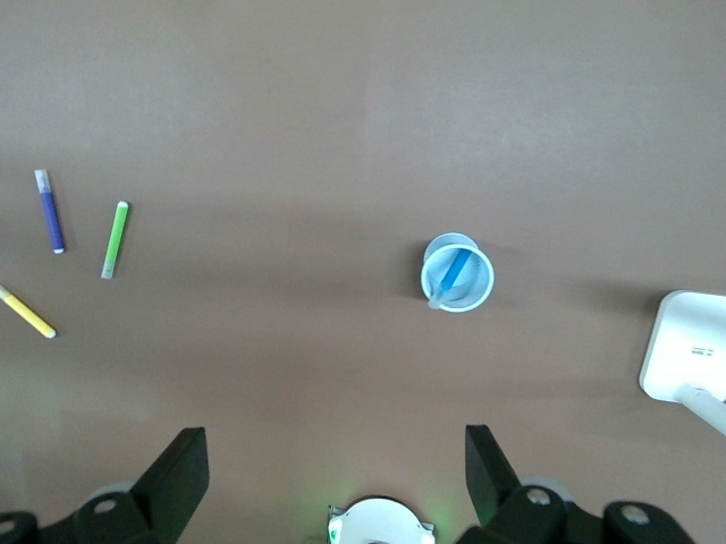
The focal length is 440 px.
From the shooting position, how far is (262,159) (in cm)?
64.5

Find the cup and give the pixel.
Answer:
[488,290]

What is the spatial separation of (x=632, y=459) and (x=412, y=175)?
0.571m

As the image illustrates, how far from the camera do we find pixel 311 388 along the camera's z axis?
2.390 feet

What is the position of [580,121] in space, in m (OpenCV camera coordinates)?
(0.287, -0.204, 0.583)

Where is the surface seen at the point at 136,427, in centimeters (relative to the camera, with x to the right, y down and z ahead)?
(-41.5, 28.0, 79.0)

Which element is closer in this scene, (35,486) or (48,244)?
(48,244)

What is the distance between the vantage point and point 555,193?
0.610 meters

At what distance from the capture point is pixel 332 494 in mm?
776

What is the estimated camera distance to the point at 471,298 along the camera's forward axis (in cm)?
58.3

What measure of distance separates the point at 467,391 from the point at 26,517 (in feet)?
2.163

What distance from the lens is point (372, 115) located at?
613mm

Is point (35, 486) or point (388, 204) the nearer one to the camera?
point (388, 204)

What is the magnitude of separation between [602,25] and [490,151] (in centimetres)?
20.3

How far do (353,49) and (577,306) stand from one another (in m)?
0.487

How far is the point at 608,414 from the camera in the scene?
68.0 centimetres

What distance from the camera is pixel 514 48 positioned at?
0.572m

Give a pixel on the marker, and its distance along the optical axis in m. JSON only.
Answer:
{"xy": [454, 272], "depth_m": 0.589}

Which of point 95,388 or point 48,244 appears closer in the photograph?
point 48,244
